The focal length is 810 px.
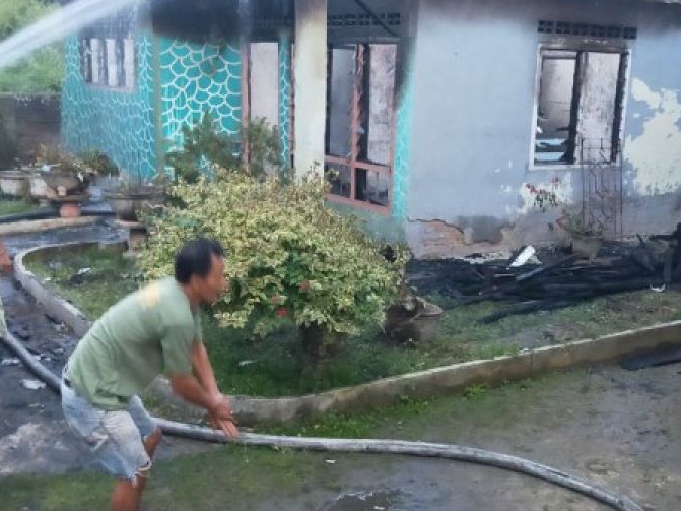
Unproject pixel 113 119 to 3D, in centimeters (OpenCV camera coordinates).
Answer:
(-416, -250, 1514)

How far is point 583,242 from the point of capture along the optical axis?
9877 mm

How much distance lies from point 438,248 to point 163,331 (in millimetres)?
6320

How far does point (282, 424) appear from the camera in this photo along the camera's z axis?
5744mm

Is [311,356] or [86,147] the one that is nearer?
[311,356]

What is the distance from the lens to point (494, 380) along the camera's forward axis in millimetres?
6625

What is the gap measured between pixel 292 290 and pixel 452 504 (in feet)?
5.87

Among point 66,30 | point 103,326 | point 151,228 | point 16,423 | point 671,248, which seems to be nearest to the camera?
point 103,326

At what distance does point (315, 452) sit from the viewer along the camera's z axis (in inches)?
210

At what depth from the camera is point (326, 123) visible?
447 inches

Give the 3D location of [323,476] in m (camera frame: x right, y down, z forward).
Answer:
(-0.10, 1.38, 5.09)

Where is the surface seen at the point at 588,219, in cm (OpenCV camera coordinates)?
(326, -47, 1056)

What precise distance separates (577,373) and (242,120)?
7.47 m

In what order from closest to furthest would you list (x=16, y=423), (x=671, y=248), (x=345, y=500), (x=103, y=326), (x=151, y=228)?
(x=103, y=326) → (x=345, y=500) → (x=16, y=423) → (x=151, y=228) → (x=671, y=248)

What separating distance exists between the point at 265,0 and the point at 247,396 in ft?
24.5

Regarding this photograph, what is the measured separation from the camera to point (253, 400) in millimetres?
5736

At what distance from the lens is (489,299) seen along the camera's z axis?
27.6 ft

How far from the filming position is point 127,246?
10403 millimetres

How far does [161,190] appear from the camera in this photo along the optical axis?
9.85 metres

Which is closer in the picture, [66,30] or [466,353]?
[466,353]

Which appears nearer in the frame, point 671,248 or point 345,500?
point 345,500

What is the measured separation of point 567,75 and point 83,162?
9308 mm

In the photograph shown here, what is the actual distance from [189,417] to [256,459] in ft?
2.77
